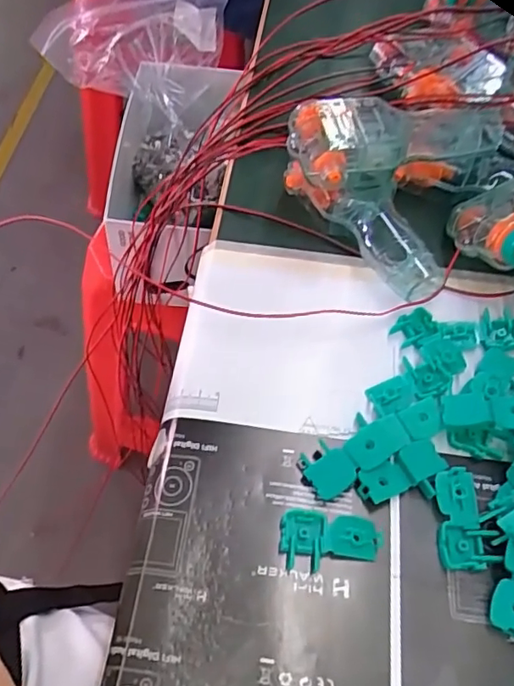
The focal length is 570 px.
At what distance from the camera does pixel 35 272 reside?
1.189 meters

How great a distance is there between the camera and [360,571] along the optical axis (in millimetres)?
250

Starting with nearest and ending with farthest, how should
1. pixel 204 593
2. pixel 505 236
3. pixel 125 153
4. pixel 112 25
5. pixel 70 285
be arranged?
pixel 204 593 < pixel 505 236 < pixel 112 25 < pixel 125 153 < pixel 70 285

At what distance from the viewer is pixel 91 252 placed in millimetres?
671

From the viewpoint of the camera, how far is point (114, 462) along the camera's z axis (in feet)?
3.315

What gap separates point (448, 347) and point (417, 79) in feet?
0.649

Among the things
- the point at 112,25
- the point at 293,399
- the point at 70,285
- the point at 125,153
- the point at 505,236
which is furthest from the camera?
the point at 70,285

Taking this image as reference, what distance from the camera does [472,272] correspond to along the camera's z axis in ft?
1.122

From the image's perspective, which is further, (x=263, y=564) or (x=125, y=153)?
(x=125, y=153)

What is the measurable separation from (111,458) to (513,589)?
85.9cm

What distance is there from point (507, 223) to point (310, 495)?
0.591 ft

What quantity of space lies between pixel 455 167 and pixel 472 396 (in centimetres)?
15.5

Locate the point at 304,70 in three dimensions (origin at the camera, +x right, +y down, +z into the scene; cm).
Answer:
(3.4, -19.9, 41.9)

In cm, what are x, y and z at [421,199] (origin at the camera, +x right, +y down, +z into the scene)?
(10.8, -9.4, 37.5)

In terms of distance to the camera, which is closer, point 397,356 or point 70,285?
point 397,356

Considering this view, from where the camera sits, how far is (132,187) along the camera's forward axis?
25.99 inches

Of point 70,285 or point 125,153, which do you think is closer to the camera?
point 125,153

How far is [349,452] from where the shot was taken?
26.6 centimetres

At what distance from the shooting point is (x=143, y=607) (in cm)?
23.6

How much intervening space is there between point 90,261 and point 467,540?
554 millimetres

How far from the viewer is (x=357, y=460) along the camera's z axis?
0.265m

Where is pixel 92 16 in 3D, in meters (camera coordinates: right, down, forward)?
(-0.146, -0.291, 0.507)

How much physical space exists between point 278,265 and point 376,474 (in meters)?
0.140
